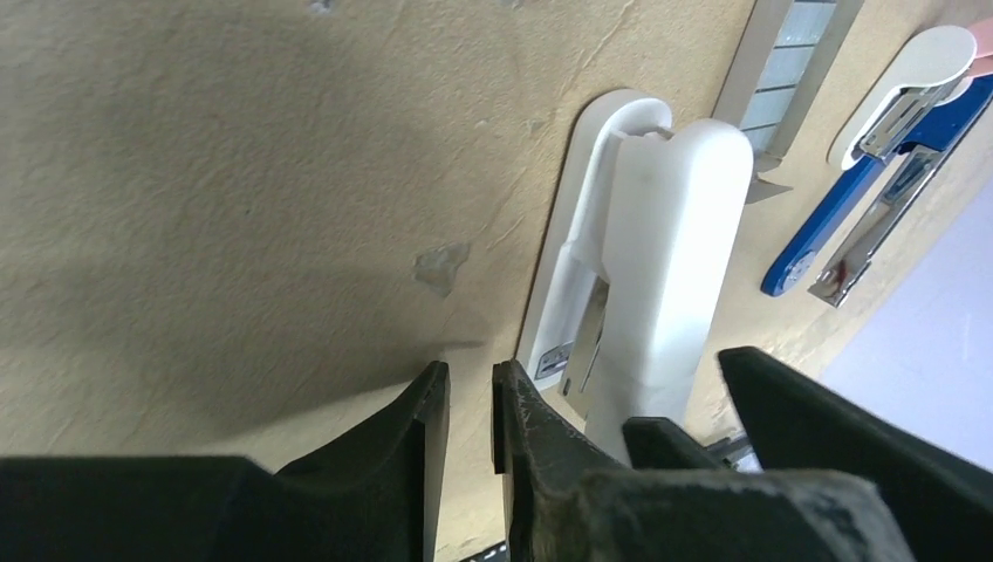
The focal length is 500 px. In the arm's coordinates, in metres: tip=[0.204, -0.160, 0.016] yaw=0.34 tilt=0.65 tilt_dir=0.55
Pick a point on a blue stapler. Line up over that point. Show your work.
Blue stapler: at (929, 143)
Going straight down, the gripper lands at: (458, 350)
Offset right in the picture ≈ 0.270 m
Offset up in the picture ≈ 0.005 m
Picture right, in the arm's axes = (cos(yaw), sin(yaw)) = (cos(0.34), sin(0.34)) = (0.943, 0.333)
Picture up, in the arm's axes = (-sin(yaw), cos(yaw)) = (-0.333, 0.943)
Move = offset right * picture right + offset up * picture up = 0.270 * (0.943, 0.333) + 0.005 * (-0.333, 0.943) = (0.253, 0.095) m
Target = tip + move = (0.204, -0.160) + (0.253, 0.095) = (0.457, -0.065) m
Length of the move = sqrt(0.253^2 + 0.095^2) = 0.270 m
Lined up to begin with (within 0.02 m)? 0.270 >= 0.02, so no
